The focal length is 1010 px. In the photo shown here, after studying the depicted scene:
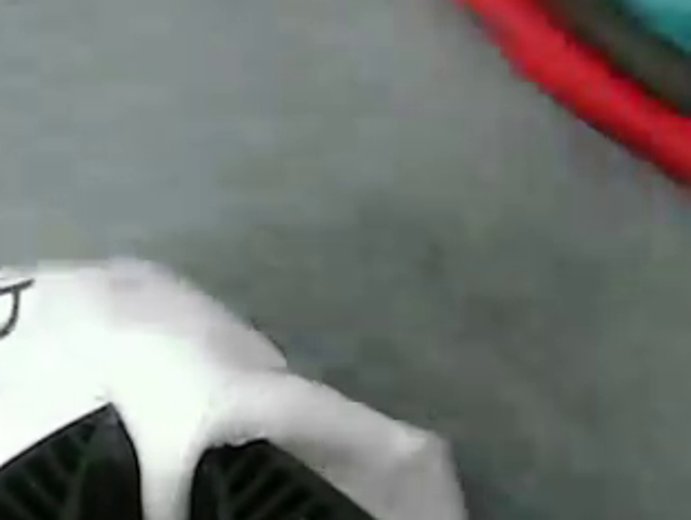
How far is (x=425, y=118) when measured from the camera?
39.6 cm

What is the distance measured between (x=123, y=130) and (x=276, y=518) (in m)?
0.314

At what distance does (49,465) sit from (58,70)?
33.4cm

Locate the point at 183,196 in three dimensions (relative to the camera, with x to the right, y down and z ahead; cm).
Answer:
(-6.2, -2.4, 38.4)

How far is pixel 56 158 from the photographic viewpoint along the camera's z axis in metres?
0.394

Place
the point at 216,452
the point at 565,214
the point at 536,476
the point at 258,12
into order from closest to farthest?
1. the point at 216,452
2. the point at 536,476
3. the point at 565,214
4. the point at 258,12

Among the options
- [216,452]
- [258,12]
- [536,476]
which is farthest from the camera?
[258,12]

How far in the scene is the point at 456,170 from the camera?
0.385 meters

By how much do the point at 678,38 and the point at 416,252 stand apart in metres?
0.114

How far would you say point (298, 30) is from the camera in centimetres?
41.9

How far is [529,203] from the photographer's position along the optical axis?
14.86 inches

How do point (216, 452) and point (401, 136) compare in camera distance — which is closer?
point (216, 452)

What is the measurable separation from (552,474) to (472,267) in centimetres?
7.6

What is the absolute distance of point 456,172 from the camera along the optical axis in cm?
38.4

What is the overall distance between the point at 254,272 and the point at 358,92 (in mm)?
88

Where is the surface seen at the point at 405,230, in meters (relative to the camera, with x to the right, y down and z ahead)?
(0.021, -0.011, 0.374)

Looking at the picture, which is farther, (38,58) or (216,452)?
(38,58)

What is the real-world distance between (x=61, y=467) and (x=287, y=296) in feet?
0.829

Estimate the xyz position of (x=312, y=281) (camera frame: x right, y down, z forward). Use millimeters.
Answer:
(-12, 8, 365)

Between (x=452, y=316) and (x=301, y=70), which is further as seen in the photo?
(x=301, y=70)

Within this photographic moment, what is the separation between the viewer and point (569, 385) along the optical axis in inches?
13.63

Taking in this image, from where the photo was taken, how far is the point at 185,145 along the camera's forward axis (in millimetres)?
395

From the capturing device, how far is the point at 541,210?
37.6cm
